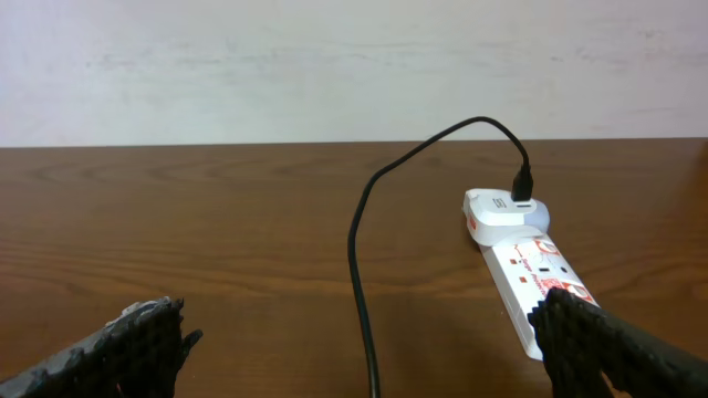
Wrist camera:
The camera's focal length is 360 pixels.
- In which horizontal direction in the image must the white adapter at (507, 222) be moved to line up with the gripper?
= left
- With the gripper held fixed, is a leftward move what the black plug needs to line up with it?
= Yes
